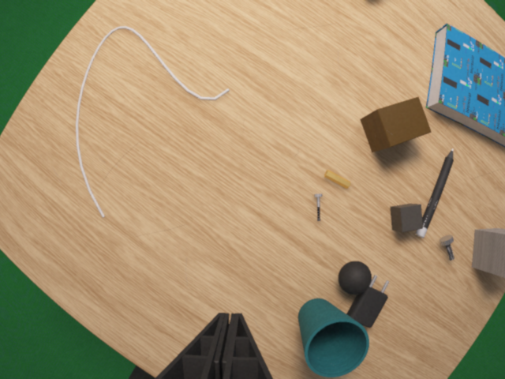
need to line the fingers up with the bolt at pixel (318,205), which way, left or right? -> right
Relative to my fingertips, how far to the side is the plug at pixel (368,305) in centimetres? -> right by 15 cm
If the end effector travels 9.2 cm straight along where it's pointed, does it stop short of the ball at pixel (354,277)? Return a boolean. -> true
tell me up or down in the wrist image to point at the driver bit at pixel (337,178) -> up
Does the end effector need a leftward or rightward shift to align with the driver bit at pixel (337,178)? -> right
how do i move the hand so it points straight at the block at pixel (395,124), left/right and up/down
Measure in centimetres. -> right by 16 cm, up by 12 cm
In the photo, does the ball at pixel (354,277) appear to the left of the hand? Return a boolean. -> false
What's the approach-axis offset to the driver bit at pixel (337,178) from the fingertips in centimetres? -> roughly 25 cm
